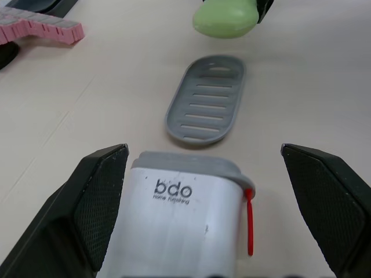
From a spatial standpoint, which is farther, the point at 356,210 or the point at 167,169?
the point at 167,169

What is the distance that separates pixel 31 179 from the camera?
177 millimetres

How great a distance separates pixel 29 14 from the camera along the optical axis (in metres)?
0.286

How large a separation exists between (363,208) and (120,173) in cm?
8.3

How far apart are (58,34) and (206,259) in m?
0.298

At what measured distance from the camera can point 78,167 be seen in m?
0.071

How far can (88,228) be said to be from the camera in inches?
2.49

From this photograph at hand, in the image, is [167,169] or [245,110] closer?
[167,169]

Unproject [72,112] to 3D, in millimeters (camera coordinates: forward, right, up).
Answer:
(214, -109, 25)

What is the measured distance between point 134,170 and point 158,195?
0.022m

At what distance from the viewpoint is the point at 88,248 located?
0.063 m

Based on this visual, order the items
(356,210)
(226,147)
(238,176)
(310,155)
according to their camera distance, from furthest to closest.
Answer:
(226,147), (238,176), (310,155), (356,210)

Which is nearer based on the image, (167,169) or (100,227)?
(100,227)

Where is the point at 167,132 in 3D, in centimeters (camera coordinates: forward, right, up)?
(17.4, -1.5, 0.5)

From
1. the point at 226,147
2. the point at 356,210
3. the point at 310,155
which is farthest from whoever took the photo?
the point at 226,147

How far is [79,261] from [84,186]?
0.070 ft

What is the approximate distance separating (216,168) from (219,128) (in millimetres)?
55

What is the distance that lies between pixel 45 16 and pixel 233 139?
0.295 m

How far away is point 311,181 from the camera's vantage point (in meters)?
0.081

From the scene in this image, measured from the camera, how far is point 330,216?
0.229 ft

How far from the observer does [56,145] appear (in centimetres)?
19.3

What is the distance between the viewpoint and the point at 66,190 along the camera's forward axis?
0.207 ft

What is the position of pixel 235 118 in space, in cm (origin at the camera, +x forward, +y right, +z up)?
(17.4, 3.8, 1.5)
